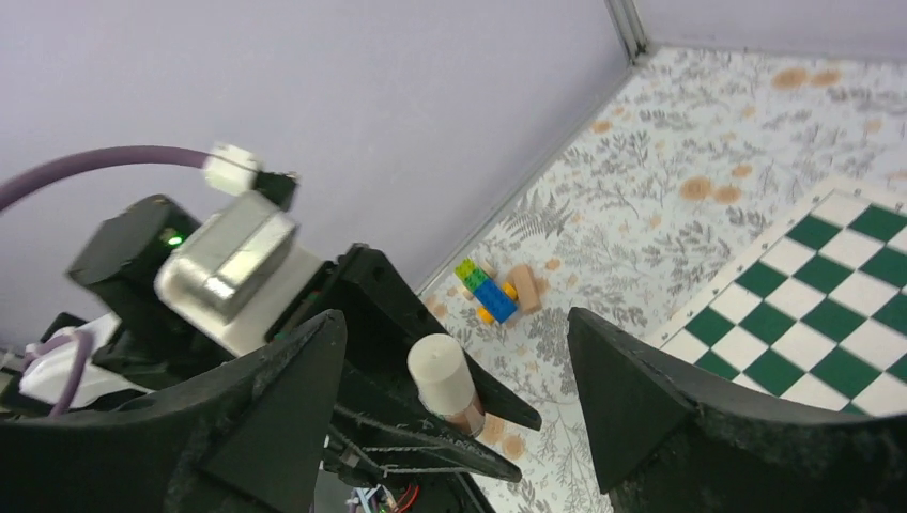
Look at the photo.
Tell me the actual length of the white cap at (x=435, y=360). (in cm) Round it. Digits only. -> 4
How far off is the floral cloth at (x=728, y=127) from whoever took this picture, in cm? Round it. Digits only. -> 62
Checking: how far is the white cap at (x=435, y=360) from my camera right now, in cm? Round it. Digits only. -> 19
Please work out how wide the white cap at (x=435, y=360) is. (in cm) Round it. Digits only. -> 2
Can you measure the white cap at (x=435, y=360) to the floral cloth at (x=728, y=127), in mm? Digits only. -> 615
